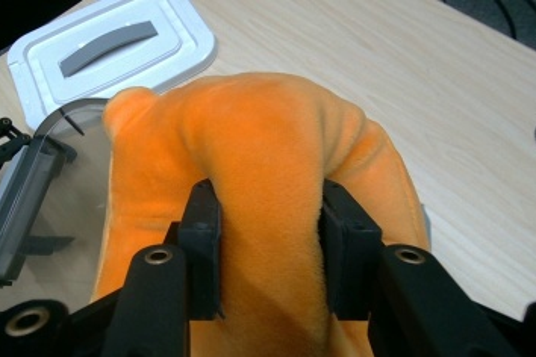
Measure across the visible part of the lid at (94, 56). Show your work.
Physical span ≈ 24.2 cm
Edge pixels: (14, 80), (204, 24)
Span in the image = √((204 - 14)² + (80 - 24)²) = 198 px
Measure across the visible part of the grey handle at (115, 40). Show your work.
Physical span ≈ 12.3 cm
Edge pixels: (61, 67), (151, 24)
Span in the image = √((151 - 61)² + (67 - 24)²) = 100 px
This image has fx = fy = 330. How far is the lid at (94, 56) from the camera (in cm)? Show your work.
Depth = focal length · physical span / span in the image = 330 · 24.2 / 198 = 40.3 cm
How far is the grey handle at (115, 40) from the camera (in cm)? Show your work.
Depth = focal length · physical span / span in the image = 330 · 12.3 / 100 = 40.6 cm
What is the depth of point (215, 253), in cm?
7.6
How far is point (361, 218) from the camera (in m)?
0.079
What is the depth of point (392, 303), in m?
0.063
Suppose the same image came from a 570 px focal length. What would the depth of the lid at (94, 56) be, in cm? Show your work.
Depth = focal length · physical span / span in the image = 570 · 24.2 / 198 = 69.7 cm
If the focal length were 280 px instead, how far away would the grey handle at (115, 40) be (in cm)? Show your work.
Depth = focal length · physical span / span in the image = 280 · 12.3 / 100 = 34.4 cm
